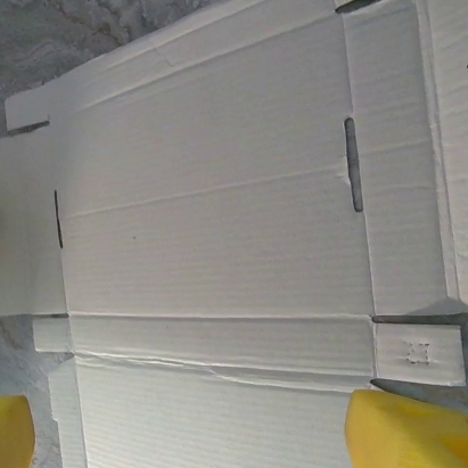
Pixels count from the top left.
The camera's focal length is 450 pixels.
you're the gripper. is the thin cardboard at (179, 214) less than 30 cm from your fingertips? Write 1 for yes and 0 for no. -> 1
